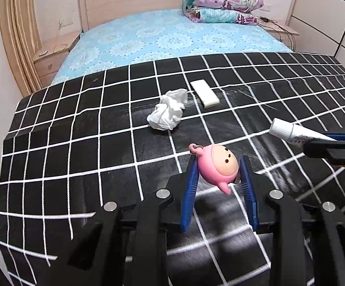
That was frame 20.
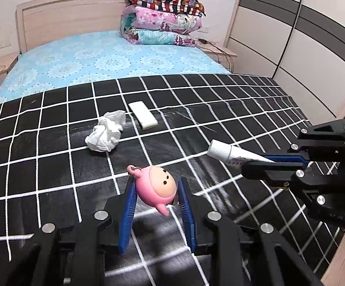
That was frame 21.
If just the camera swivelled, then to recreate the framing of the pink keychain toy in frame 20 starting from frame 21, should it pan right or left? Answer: left
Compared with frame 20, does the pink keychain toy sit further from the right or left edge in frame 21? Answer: right
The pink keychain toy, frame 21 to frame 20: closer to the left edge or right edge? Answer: right edge
